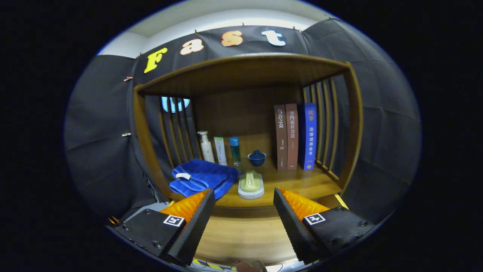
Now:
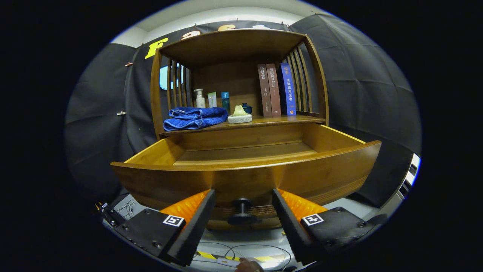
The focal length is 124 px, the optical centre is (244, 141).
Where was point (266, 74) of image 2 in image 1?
[285, 120]
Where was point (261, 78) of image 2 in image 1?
[278, 126]
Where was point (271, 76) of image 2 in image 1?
[291, 122]
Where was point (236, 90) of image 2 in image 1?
[247, 128]
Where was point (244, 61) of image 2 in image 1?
[256, 89]
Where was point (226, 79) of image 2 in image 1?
[234, 114]
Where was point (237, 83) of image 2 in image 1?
[248, 119]
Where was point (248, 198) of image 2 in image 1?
out of view
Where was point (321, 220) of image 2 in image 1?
on the gripper
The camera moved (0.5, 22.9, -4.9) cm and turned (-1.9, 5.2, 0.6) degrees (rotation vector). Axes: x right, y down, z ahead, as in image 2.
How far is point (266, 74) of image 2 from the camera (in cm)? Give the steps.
In image 1: (285, 120)
Lens distortion: too large to triangulate
Depth by eye ≈ 43.8 cm
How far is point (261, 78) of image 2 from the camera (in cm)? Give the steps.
In image 1: (278, 126)
Lens distortion: too large to triangulate
Depth by eye ≈ 44.6 cm
